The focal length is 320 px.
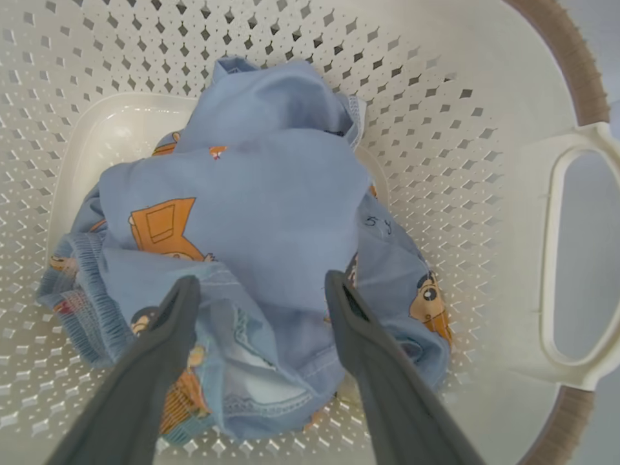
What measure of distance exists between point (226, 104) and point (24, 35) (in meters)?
0.100

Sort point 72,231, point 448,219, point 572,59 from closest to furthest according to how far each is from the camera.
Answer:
point 572,59 < point 72,231 < point 448,219

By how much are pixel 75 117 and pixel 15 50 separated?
2.24 inches

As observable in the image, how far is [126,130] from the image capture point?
21.5 cm

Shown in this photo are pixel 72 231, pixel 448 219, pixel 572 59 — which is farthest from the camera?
pixel 448 219

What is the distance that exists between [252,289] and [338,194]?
0.192ft

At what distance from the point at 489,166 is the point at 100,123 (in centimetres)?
24.4

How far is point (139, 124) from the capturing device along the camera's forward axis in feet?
0.715

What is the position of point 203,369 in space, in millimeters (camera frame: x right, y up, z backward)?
(-40, -52, -118)

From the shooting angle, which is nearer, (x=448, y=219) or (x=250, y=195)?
(x=250, y=195)

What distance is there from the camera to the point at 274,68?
183 mm

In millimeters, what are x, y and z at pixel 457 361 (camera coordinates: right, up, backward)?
(79, -70, -182)

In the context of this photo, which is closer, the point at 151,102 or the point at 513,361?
the point at 513,361

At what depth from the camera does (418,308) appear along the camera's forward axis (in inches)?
7.61

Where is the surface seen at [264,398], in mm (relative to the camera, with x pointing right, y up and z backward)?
(-20, -72, -137)

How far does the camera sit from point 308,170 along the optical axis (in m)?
0.153

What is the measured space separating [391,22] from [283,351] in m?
0.165

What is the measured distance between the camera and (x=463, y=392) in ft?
0.562

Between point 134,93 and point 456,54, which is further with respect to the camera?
point 134,93

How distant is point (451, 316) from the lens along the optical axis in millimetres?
195

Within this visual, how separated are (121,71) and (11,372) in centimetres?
17.4

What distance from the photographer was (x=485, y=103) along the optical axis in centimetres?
17.5

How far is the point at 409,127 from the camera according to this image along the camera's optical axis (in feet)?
0.703
